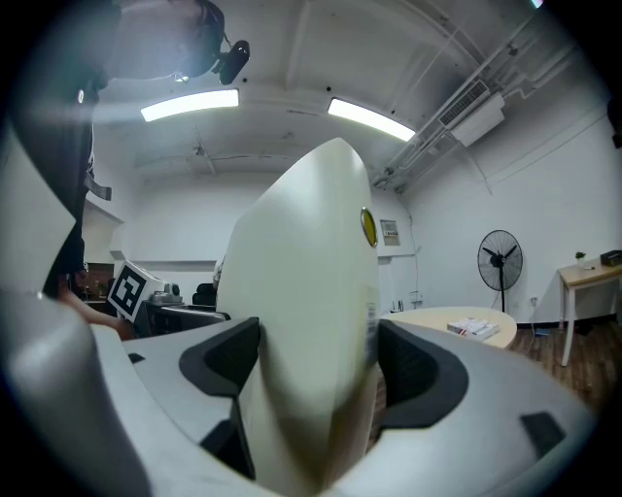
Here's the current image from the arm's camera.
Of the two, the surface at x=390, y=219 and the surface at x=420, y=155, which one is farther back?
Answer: the surface at x=390, y=219
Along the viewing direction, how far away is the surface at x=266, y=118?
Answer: 165 cm
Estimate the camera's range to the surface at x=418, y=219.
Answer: 275 cm
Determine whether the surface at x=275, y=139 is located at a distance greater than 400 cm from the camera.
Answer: no
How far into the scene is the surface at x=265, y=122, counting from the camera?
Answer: 171 cm
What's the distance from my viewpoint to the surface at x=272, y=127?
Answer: 180 cm
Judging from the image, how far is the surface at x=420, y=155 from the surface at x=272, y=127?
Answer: 258 cm
